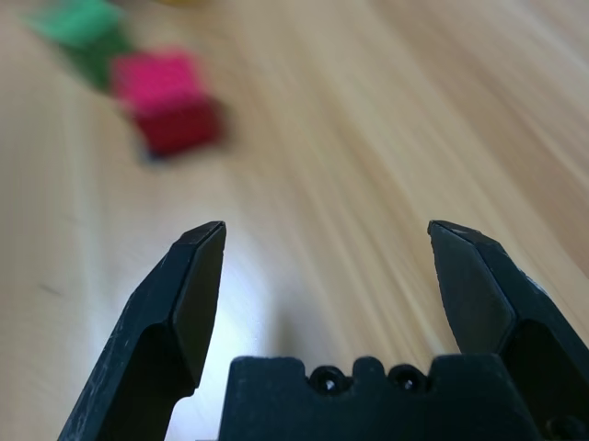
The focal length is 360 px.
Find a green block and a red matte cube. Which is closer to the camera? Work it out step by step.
Green block: at (83, 27), depth ≈ 21.8 cm
Red matte cube: at (160, 89), depth ≈ 18.7 cm
Comparison: 18.7 < 21.8
Answer: red matte cube
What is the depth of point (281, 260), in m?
0.175
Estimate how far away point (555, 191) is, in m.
0.178
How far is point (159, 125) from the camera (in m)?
0.201
